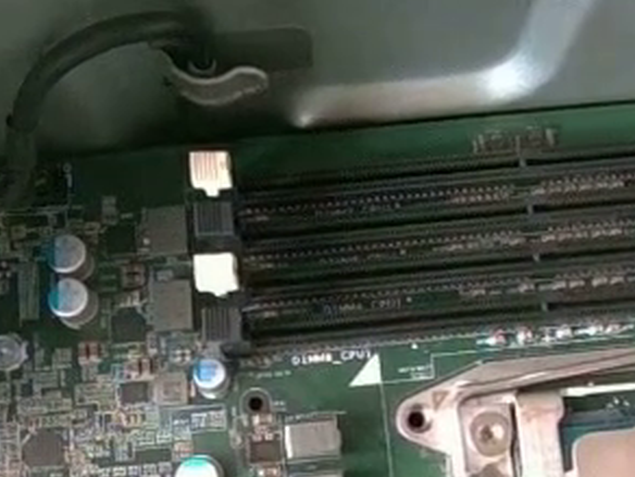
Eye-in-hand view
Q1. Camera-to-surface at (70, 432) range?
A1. 171 millimeters

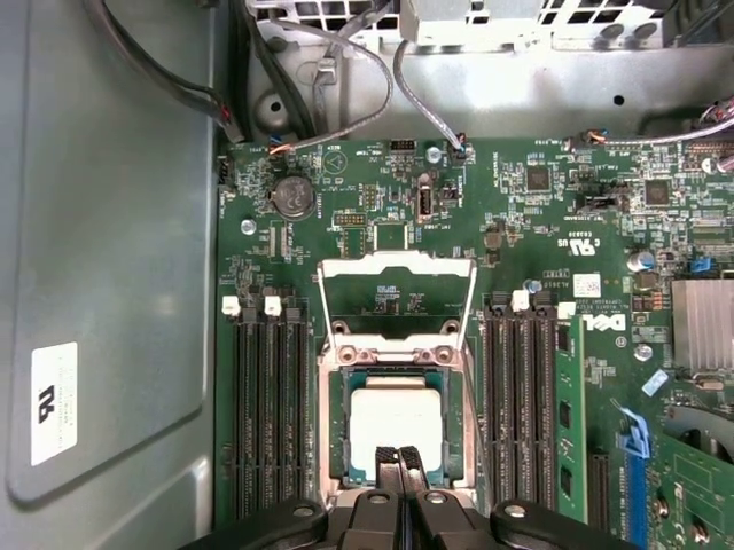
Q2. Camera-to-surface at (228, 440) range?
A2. 227 millimeters

